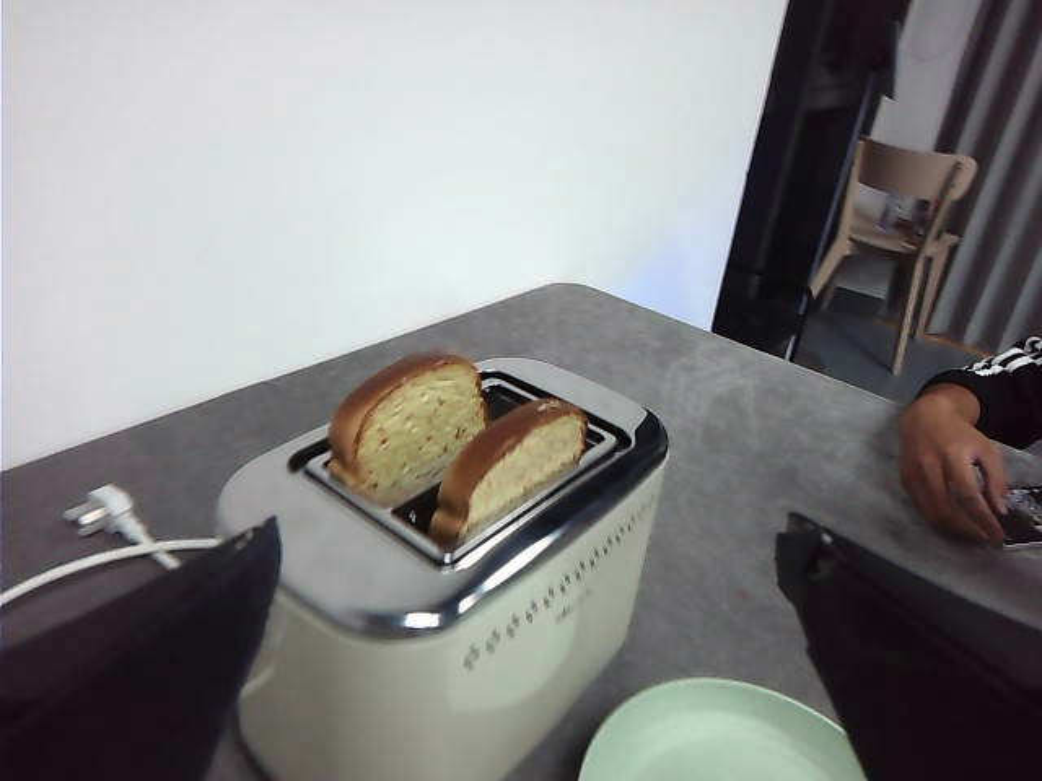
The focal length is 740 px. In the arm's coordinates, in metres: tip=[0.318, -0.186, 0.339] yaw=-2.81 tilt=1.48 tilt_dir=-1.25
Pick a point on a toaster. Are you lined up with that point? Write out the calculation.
Toaster: pixel (417, 658)
Where the gripper would land if lowered vertically: below the picture
Gap right in the picture ≈ -0.037 m
Gap up in the picture ≈ 0.125 m
Picture right, in the arm's axes = (cos(yaw), sin(yaw)) = (cos(-2.81), sin(-2.81)) = (-0.946, -0.326)
Picture up, in the arm's axes = (-sin(yaw), cos(yaw)) = (0.326, -0.946)
Move = gap right × picture right + gap up × picture up = -0.037 × (-0.946, -0.326) + 0.125 × (0.326, -0.946) = (0.076, -0.106) m
Target = tip + move = (0.318, -0.186) + (0.076, -0.106) = (0.394, -0.292) m
Distance to move = √(0.076² + (-0.106)²) = 0.130 m
Lined up (within 0.02 m)? 0.130 ≥ 0.02, so no
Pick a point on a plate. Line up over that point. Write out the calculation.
Plate: pixel (692, 728)
Where the gripper would land if lowered vertically: below the picture
Gap right in the picture ≈ 0.122 m
Gap up in the picture ≈ 0.220 m
Picture right, in the arm's axes = (cos(yaw), sin(yaw)) = (cos(-2.81), sin(-2.81)) = (-0.946, -0.326)
Picture up, in the arm's axes = (-sin(yaw), cos(yaw)) = (0.326, -0.946)
Move = gap right × picture right + gap up × picture up = 0.122 × (-0.946, -0.326) + 0.220 × (0.326, -0.946) = (-0.044, -0.248) m
Target = tip + move = (0.318, -0.186) + (-0.044, -0.248) = (0.274, -0.434) m
Distance to move = √((-0.044)² + (-0.248)²) = 0.252 m
Already lined up (within 0.02 m)? 0.252 ≥ 0.02, so no
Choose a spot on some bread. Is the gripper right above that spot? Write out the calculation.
Bread: pixel (407, 422)
Where the gripper would land if lowered vertically: below the picture
Gap right in the picture ≈ -0.060 m
Gap up in the picture ≈ 0.247 m
Picture right, in the arm's axes = (cos(yaw), sin(yaw)) = (cos(-2.81), sin(-2.81)) = (-0.946, -0.326)
Picture up, in the arm's axes = (-sin(yaw), cos(yaw)) = (0.326, -0.946)
Move = gap right × picture right + gap up × picture up = -0.060 × (-0.946, -0.326) + 0.247 × (0.326, -0.946) = (0.137, -0.214) m
Target = tip + move = (0.318, -0.186) + (0.137, -0.214) = (0.455, -0.400) m
Distance to move = √(0.137² + (-0.214)²) = 0.254 m
Lined up (within 0.02 m)? 0.254 ≥ 0.02, so no
